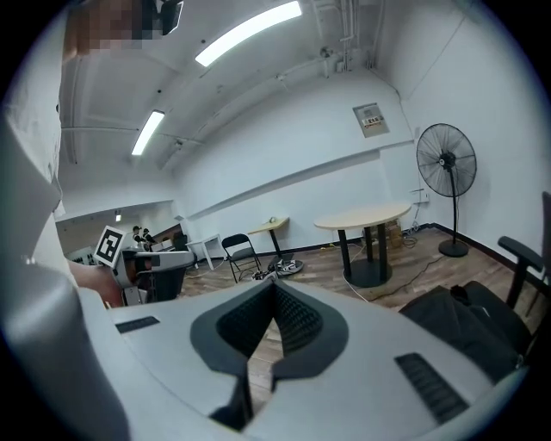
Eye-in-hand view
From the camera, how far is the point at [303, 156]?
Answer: Maybe 6.7 ft.
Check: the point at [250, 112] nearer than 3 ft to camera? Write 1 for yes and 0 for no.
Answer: 0
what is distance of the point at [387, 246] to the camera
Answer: Depth: 5.0 ft.
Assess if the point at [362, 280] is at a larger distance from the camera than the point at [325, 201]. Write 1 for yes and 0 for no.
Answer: 0
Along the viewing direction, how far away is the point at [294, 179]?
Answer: About 7.4 ft from the camera.
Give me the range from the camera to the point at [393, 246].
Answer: Maybe 4.9 ft.
